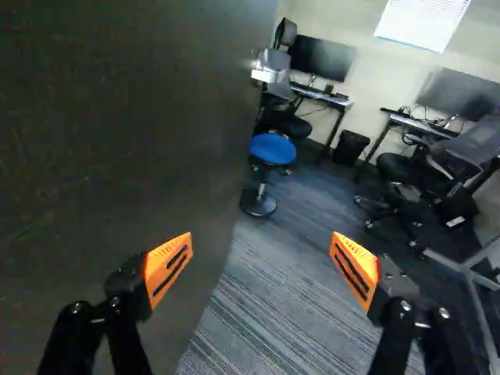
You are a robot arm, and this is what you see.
Measured side to side, is the dark bin larger than 0.67 m? nope
Estimate the distance from the camera to the handle. Seen from the camera, the handle lies at a depth of 0.42 m.
Depth to the dark bin, please. In camera coordinates, the dark bin has a depth of 2.42 m.
In three-dimensional space, how far apart are the blue-topped stool and the handle? The handle lies at a distance from the blue-topped stool of about 0.79 m.
